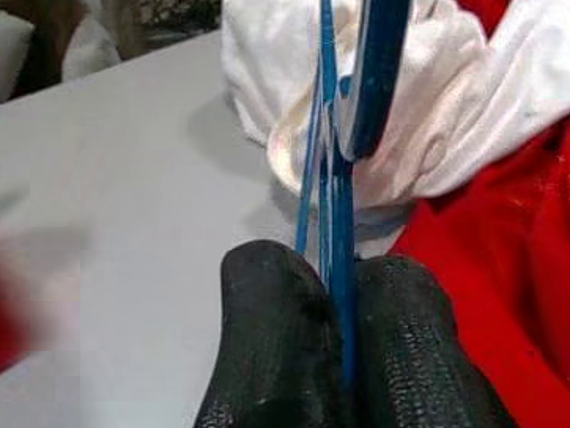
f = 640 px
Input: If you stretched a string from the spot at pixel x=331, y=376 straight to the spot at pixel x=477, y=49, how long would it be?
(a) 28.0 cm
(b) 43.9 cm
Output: (a)
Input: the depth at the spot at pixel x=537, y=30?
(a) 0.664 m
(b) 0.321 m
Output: (b)
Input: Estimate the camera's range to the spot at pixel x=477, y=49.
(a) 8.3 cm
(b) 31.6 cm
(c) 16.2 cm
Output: (b)
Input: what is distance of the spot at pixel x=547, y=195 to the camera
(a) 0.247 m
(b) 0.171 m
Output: (a)
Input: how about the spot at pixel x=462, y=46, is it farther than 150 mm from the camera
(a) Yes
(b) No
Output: (a)
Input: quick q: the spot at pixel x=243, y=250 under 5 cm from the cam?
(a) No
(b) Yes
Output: (a)
